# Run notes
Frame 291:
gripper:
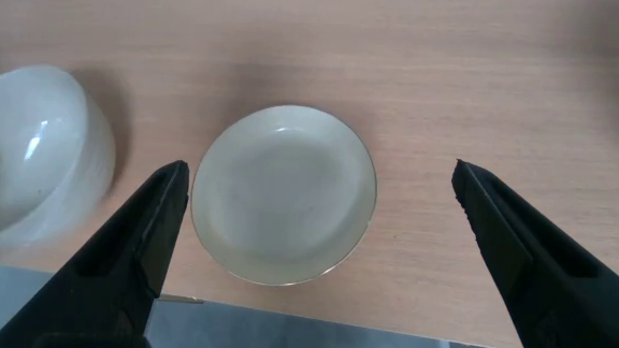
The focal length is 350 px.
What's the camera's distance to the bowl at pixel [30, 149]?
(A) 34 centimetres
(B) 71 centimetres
(A) 34 centimetres
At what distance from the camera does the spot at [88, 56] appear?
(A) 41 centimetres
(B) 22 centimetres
(A) 41 centimetres
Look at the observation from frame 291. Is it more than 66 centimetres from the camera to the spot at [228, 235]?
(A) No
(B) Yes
(A) No
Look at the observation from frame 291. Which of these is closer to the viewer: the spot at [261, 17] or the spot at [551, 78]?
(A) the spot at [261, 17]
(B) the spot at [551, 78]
(B) the spot at [551, 78]
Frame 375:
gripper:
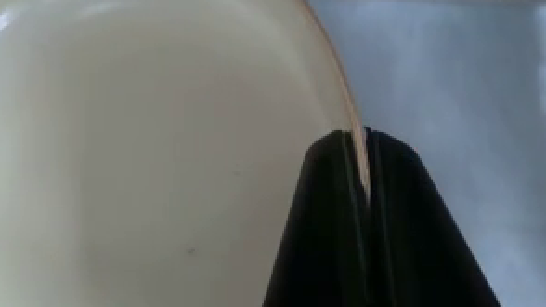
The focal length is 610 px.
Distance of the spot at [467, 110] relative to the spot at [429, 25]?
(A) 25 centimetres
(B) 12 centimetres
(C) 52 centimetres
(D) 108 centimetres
(B) 12 centimetres
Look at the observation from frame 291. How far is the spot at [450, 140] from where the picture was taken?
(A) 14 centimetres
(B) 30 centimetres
(B) 30 centimetres
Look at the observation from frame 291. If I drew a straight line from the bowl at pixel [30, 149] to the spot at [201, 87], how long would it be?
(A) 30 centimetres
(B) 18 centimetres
(B) 18 centimetres
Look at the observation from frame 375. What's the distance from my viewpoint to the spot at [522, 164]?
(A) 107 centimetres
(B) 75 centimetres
(B) 75 centimetres
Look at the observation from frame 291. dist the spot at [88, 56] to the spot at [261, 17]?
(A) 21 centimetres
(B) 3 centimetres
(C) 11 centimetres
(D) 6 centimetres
(A) 21 centimetres
